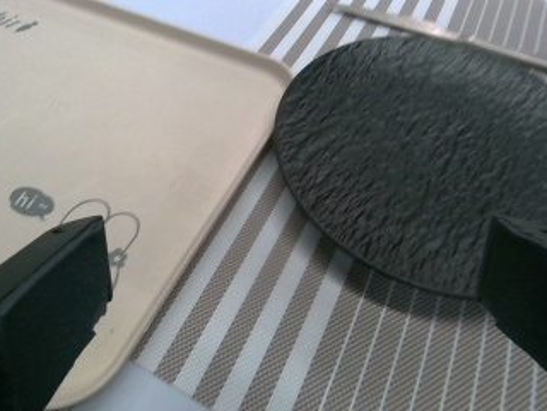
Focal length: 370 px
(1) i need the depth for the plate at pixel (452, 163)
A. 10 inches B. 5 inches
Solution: A
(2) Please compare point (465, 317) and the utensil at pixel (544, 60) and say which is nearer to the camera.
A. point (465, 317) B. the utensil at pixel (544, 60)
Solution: A
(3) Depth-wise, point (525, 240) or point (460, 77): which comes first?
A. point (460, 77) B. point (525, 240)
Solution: B
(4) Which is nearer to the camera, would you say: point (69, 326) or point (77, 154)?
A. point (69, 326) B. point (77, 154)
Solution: A
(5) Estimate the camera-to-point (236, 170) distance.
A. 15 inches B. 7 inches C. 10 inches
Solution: C
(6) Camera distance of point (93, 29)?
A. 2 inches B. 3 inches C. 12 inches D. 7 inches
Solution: C
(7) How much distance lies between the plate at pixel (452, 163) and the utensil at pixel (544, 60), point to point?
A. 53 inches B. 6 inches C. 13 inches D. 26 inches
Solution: B
